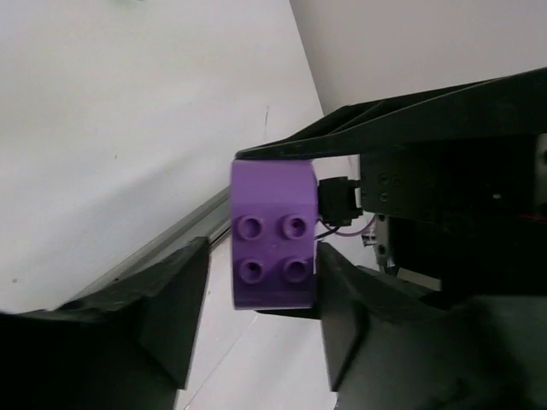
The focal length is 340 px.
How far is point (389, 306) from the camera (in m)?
0.074
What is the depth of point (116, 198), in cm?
38.9
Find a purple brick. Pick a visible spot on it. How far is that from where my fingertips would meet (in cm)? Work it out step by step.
Where the fingertips would meet: at (259, 245), depth ≈ 14.9 cm
Purple brick: at (274, 192), depth ≈ 12.3 cm
Ahead = object depth − fingertip depth = 12.3 − 14.9 = -2.6 cm
Right of the fingertips ≈ 0.6 cm
Down from the fingertips ≈ -2.2 cm
Straight-line distance = √(ahead² + right² + down²) = √((-2.6)² + 0.6² + (-2.2)²) = 3.5 cm
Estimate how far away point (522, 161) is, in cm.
13.1
